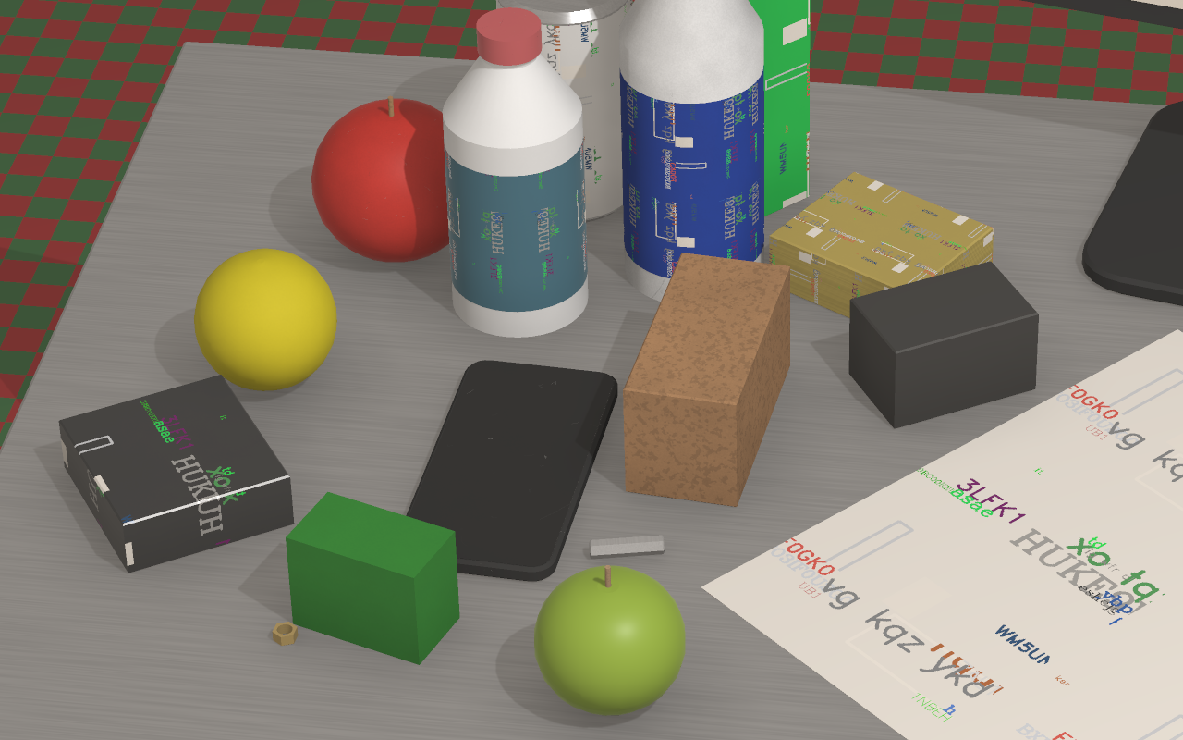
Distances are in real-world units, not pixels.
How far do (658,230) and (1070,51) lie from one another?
202.1 centimetres

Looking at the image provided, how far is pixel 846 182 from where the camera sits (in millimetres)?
2085

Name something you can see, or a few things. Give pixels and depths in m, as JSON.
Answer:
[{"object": "nut", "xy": [286, 630], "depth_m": 1.862}, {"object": "box", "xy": [943, 344], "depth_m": 1.954}]

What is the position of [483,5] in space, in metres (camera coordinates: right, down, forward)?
(-0.103, -0.349, 4.093)

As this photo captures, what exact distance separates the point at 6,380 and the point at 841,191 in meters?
1.660

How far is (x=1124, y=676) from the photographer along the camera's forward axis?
1.825 m

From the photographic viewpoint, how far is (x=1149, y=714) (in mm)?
1804

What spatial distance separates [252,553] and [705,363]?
220 mm

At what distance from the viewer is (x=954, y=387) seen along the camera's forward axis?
1.971 m

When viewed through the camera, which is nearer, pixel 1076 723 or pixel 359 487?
pixel 1076 723

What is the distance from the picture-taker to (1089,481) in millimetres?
1936

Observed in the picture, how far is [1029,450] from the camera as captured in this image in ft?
6.416

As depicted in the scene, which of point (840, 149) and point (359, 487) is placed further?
point (840, 149)

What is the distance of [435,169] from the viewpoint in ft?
6.717

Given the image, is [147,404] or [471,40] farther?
[471,40]

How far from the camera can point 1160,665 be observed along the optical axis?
1.830 m

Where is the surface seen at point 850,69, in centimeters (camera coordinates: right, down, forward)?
(24.2, -28.0, 398.2)

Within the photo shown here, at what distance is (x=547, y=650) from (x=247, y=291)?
0.273m
